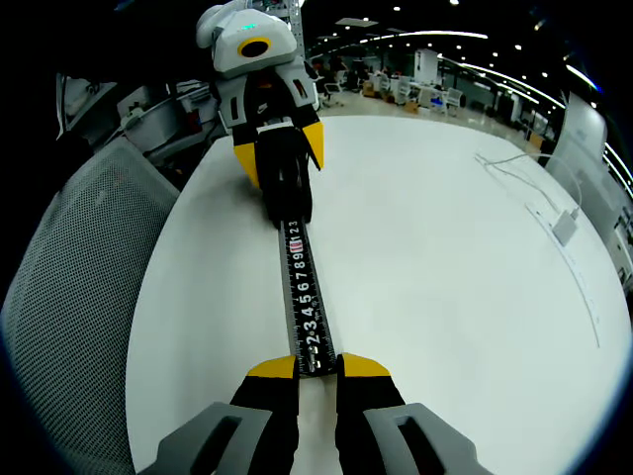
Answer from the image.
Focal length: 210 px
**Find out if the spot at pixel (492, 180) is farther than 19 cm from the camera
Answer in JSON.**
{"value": true}

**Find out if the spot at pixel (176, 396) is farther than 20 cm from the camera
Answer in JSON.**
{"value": false}

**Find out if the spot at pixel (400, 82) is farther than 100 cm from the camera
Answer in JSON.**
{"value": true}

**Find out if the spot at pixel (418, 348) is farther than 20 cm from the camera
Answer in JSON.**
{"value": false}

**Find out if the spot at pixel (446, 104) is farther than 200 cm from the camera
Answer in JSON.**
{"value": true}

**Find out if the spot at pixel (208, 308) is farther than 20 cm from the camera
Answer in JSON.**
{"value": false}

